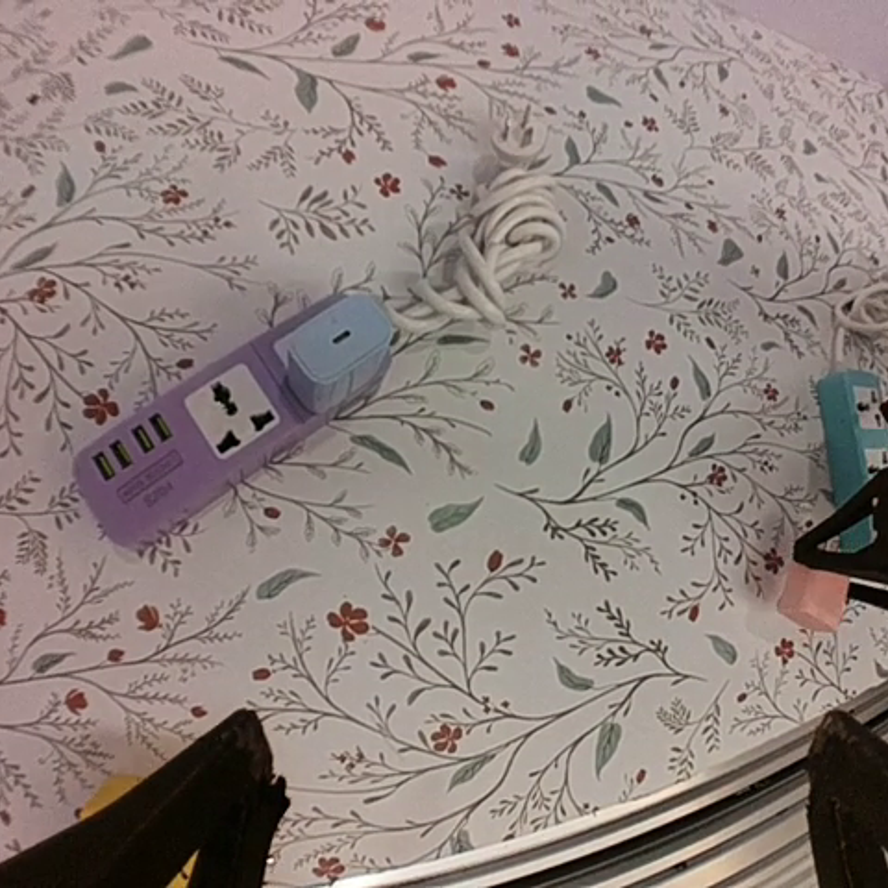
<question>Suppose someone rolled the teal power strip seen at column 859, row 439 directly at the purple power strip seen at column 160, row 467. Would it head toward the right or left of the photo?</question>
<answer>Left.</answer>
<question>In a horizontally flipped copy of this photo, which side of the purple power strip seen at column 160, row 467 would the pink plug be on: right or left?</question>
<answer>Left.</answer>
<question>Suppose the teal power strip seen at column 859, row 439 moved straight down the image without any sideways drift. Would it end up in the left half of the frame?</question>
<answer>No.</answer>
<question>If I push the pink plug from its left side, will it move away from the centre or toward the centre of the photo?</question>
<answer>Away from the centre.</answer>
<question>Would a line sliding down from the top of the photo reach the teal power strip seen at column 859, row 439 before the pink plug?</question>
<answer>Yes.</answer>
